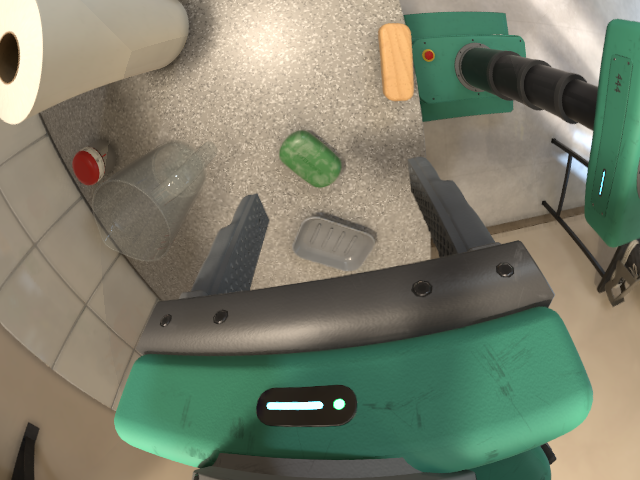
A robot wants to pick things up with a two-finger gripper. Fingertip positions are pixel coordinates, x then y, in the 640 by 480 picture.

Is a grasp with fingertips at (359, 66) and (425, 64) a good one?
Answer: Yes

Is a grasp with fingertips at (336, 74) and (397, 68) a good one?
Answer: No

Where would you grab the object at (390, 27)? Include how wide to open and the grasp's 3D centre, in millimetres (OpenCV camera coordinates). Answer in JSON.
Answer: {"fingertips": [[369, 62], [416, 61]], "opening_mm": 58, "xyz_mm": [88, -214, 280]}

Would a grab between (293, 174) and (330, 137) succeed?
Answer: Yes

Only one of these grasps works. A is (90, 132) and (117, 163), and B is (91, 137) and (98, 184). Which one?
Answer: B

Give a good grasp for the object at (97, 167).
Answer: [[83, 141], [106, 182]]

